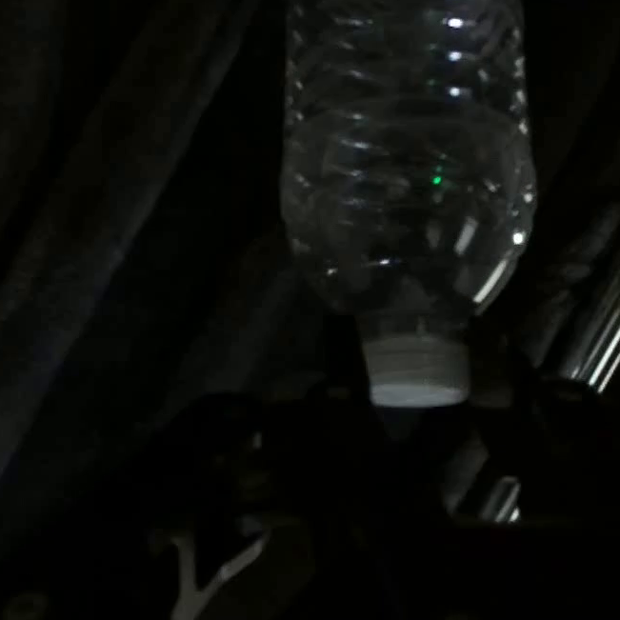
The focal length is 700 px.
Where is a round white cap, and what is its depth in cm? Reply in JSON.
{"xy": [419, 373], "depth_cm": 15.0}
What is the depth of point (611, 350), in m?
0.280
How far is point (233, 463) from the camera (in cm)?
11.1
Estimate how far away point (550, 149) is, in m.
0.274
